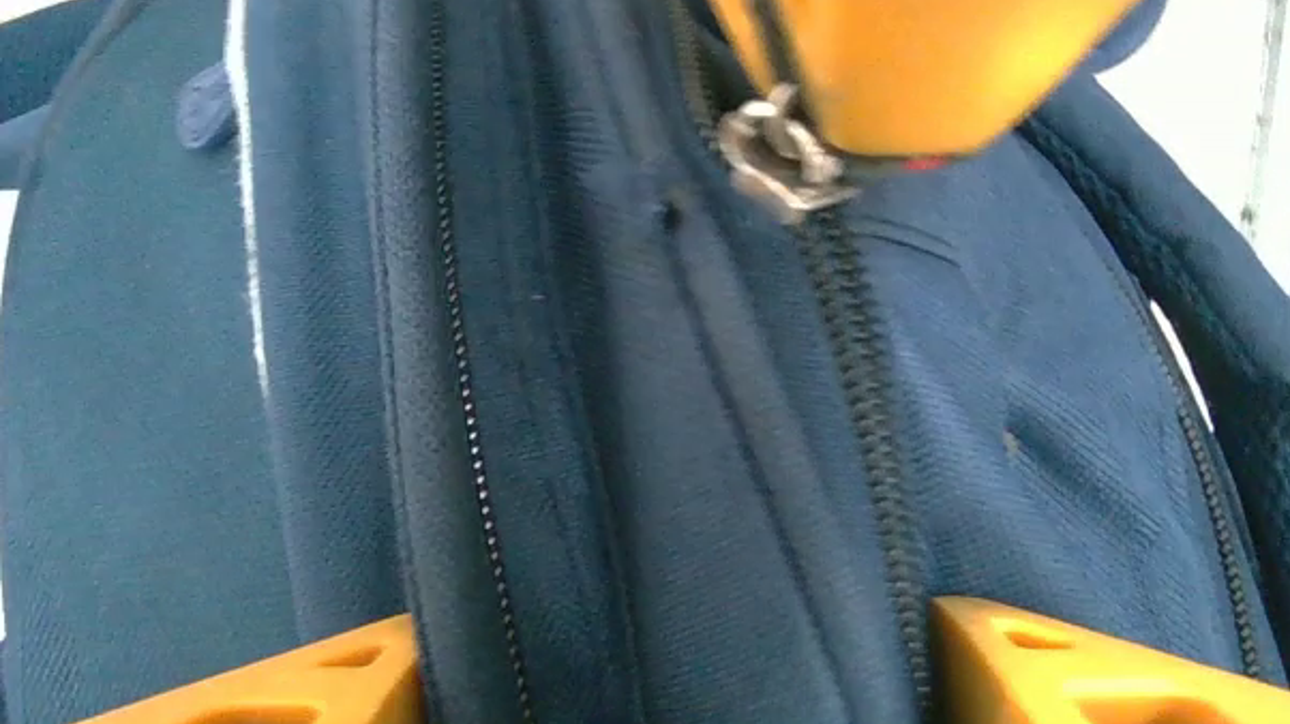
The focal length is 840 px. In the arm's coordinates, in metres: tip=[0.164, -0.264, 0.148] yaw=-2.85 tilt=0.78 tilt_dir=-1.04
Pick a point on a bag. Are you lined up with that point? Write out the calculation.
Bag: at (401, 309)
Where the gripper would land if lowered vertically: (684, 639)
Gap right in the image ≈ -0.021 m
Gap up in the image ≈ 0.031 m
Image right, in the arm's axes = (cos(yaw), sin(yaw)) = (cos(-2.85), sin(-2.85)) = (-0.958, -0.287)
Image up, in the arm's axes = (-sin(yaw), cos(yaw)) = (0.287, -0.958)
Move = gap right · image right + gap up · image up = -0.021 · (-0.958, -0.287) + 0.031 · (0.287, -0.958) = (0.029, -0.024) m
Goal = tip + move = (0.164, -0.264) + (0.029, -0.024) = (0.193, -0.288) m
Distance to move = √(0.029² + (-0.024)²) = 0.038 m
Lined up (within 0.02 m)? 0.038 ≥ 0.02, so no
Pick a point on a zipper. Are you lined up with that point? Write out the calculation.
Zipper: at (526, 703)
Where the gripper would land if lowered vertically: (684, 639)
Gap right in the image ≈ -0.011 m
Gap up in the image ≈ -0.005 m
Image right, in the arm's axes = (cos(yaw), sin(yaw)) = (cos(-2.85), sin(-2.85)) = (-0.958, -0.287)
Image up, in the arm's axes = (-sin(yaw), cos(yaw)) = (0.287, -0.958)
Move = gap right · image right + gap up · image up = -0.011 · (-0.958, -0.287) + (-0.005) · (0.287, -0.958) = (0.009, 0.008) m
Goal = tip + move = (0.164, -0.264) + (0.009, 0.008) = (0.173, -0.256) m
Distance to move = √(0.009² + 0.008²) = 0.012 m
Lined up (within 0.02 m)? 0.012 < 0.02, so yes
